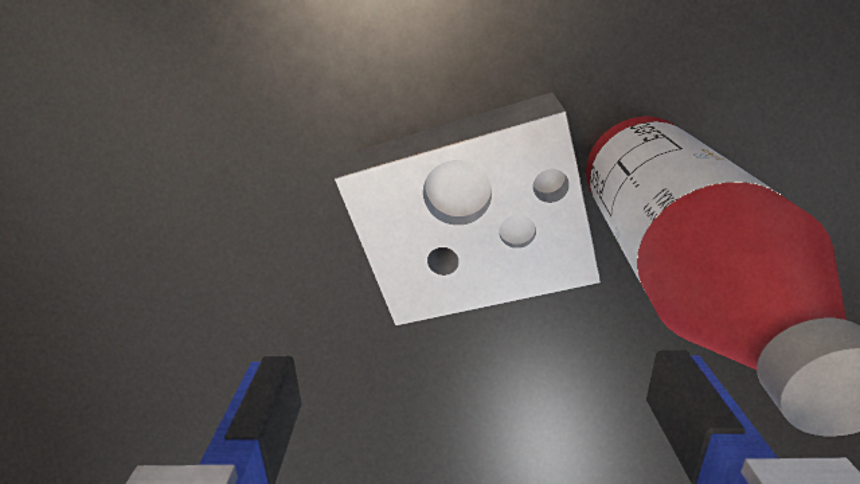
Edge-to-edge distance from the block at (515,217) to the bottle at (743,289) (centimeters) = 1
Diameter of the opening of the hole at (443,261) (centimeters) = 2
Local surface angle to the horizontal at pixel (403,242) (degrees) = 0
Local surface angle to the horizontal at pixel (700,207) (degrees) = 90
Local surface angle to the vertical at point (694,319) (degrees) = 25
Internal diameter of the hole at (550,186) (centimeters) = 2
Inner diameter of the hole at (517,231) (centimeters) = 2
